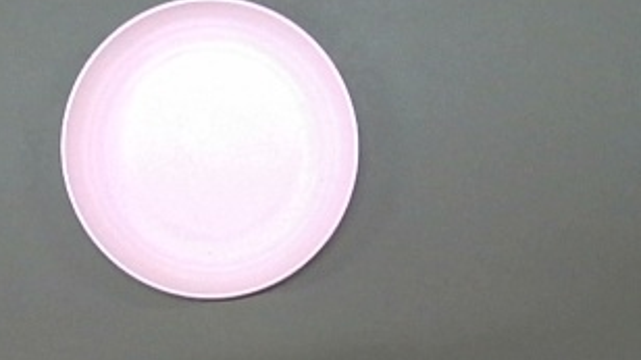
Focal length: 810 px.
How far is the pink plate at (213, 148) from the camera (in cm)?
53.8
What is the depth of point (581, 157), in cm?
55.2
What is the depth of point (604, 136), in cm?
55.0
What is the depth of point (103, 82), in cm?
53.9
